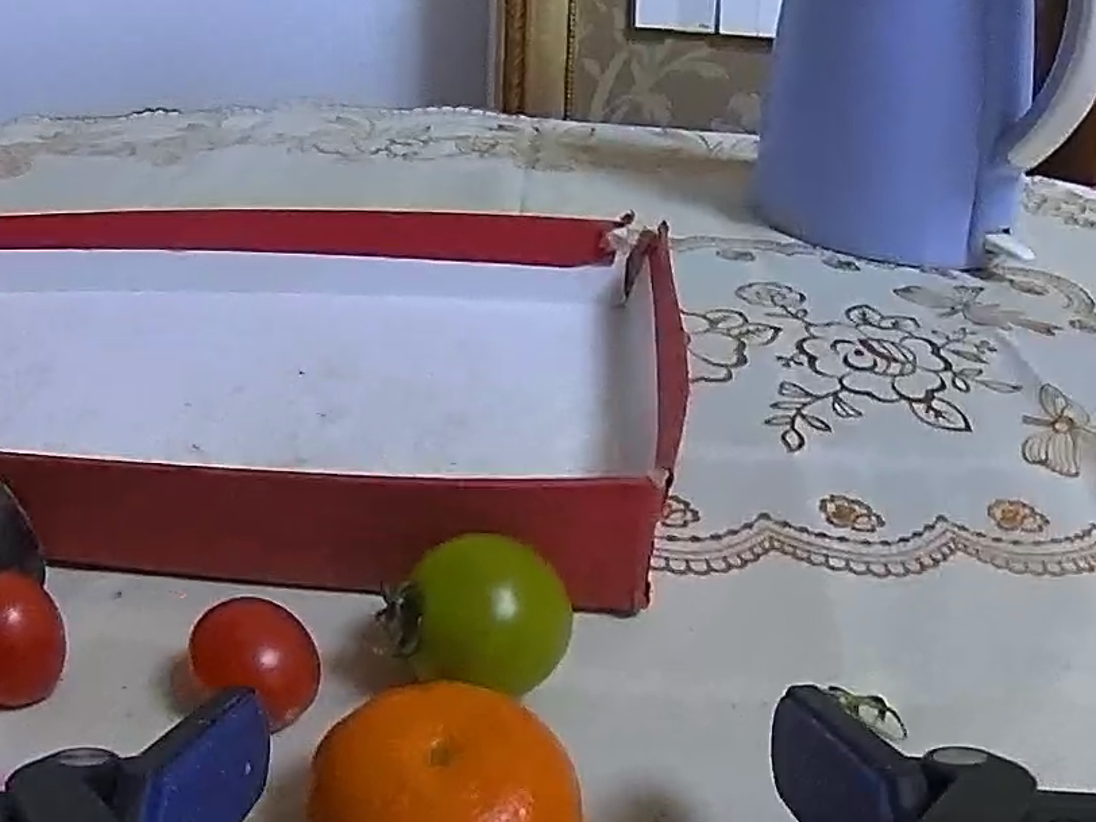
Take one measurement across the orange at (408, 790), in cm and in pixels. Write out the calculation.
Real size ≈ 4.3 cm
Endpoints: (310, 776), (581, 816)
Size in pixels = √((581 - 310)² + (816 - 776)²) = 274 px
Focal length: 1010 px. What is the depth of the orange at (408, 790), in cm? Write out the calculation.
Distance from the camera = focal length · real size / size in pixels = 1010 · 4.3 / 274 = 15.9 cm
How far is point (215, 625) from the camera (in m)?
0.19
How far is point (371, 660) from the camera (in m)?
0.21
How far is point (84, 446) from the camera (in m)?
0.29
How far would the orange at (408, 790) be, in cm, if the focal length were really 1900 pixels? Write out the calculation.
Distance from the camera = focal length · real size / size in pixels = 1900 · 4.3 / 274 = 29.8 cm
